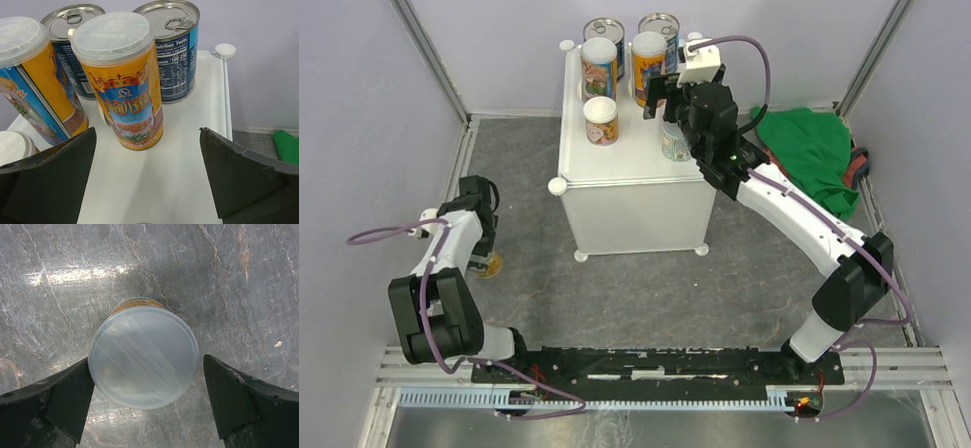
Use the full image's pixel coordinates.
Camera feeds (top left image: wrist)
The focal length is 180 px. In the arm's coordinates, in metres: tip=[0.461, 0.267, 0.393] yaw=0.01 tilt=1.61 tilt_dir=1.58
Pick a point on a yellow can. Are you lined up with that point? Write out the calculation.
Yellow can: at (119, 79)
Spot straight below the gripper: (154, 172)
Gap right in the picture ≈ -0.018 m
Gap up in the picture ≈ 0.025 m
Picture right, in the arm's axes = (cos(yaw), sin(yaw)) = (cos(0.01), sin(0.01)) = (1.000, 0.010)
Picture up, in the arm's axes = (-sin(yaw), cos(yaw)) = (-0.010, 1.000)
Move = gap right × picture right + gap up × picture up = -0.018 × (1.000, 0.010) + 0.025 × (-0.010, 1.000) = (-0.018, 0.025) m
Goal = tip + move = (0.461, 0.267) + (-0.018, 0.025) = (0.443, 0.292) m
Distance to move = √((-0.018)² + 0.025²) = 0.031 m
Lined up (within 0.02 m)? 0.031 ≥ 0.02, so no
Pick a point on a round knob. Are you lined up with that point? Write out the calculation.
Round knob: at (225, 50)
Spot straight below the gripper: (154, 172)
Gap right in the picture ≈ 0.132 m
Gap up in the picture ≈ 0.207 m
Picture right, in the arm's axes = (cos(yaw), sin(yaw)) = (cos(0.01), sin(0.01)) = (1.000, 0.010)
Picture up, in the arm's axes = (-sin(yaw), cos(yaw)) = (-0.010, 1.000)
Move = gap right × picture right + gap up × picture up = 0.132 × (1.000, 0.010) + 0.207 × (-0.010, 1.000) = (0.130, 0.208) m
Goal = tip + move = (0.461, 0.267) + (0.130, 0.208) = (0.591, 0.475) m
Distance to move = √(0.130² + 0.208²) = 0.245 m
Lined up (within 0.02 m)? 0.245 ≥ 0.02, so no
